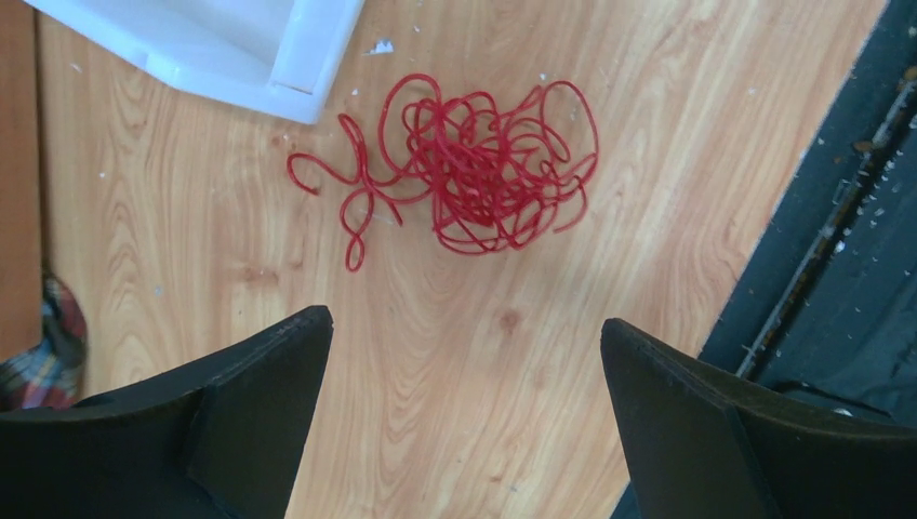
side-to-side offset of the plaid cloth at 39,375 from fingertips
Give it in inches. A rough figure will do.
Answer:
Probably 12 inches to the left.
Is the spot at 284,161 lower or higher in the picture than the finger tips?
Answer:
The spot at 284,161 is higher in the picture.
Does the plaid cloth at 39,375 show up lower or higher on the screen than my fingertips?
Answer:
The plaid cloth at 39,375 is lower in the image.
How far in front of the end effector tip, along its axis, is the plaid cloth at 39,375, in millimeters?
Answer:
Around 67 millimeters forward.
